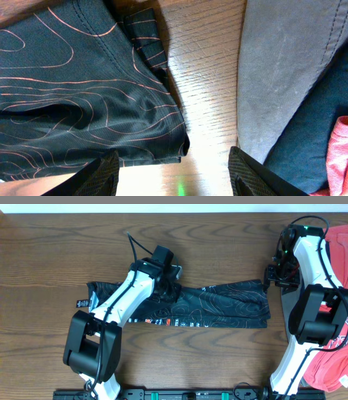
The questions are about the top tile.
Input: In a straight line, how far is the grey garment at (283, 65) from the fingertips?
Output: about 10.9 centimetres
